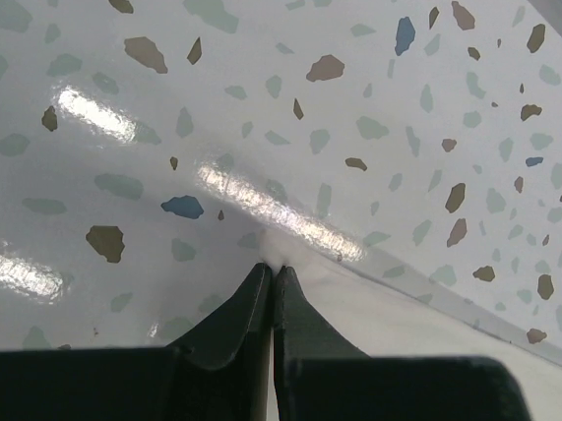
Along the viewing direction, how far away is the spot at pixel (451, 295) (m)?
about 0.248 m

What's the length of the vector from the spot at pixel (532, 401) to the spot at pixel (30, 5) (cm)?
about 39.5 cm

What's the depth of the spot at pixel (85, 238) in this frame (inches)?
about 7.0 in

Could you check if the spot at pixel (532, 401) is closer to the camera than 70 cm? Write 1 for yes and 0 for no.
1

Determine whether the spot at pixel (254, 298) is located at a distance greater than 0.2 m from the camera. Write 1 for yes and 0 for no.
0

